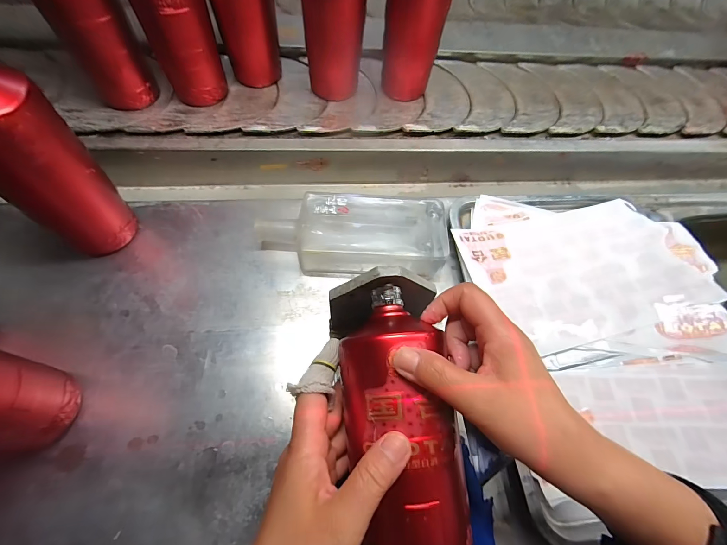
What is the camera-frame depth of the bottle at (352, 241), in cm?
39.4
